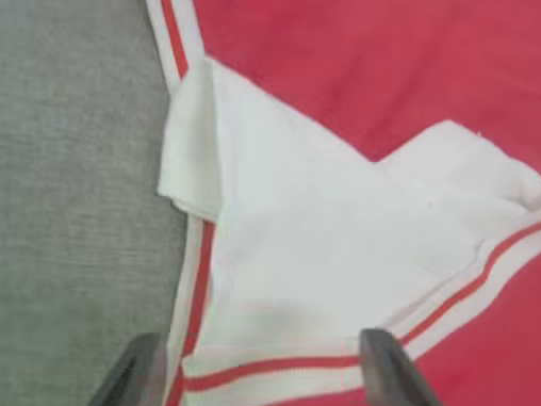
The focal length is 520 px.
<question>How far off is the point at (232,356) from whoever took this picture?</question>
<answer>14.1 centimeters</answer>
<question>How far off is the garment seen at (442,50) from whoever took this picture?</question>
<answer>22.8 centimeters</answer>
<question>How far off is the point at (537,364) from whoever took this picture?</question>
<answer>18.8 centimeters</answer>
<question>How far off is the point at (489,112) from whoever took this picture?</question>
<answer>22.9 centimeters</answer>
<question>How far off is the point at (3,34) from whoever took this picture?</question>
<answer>16.2 centimeters</answer>
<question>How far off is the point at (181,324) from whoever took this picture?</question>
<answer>14.5 centimeters</answer>
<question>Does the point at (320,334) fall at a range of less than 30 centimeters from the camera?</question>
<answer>Yes</answer>
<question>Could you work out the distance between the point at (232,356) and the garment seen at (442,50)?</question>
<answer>16.1 centimeters</answer>
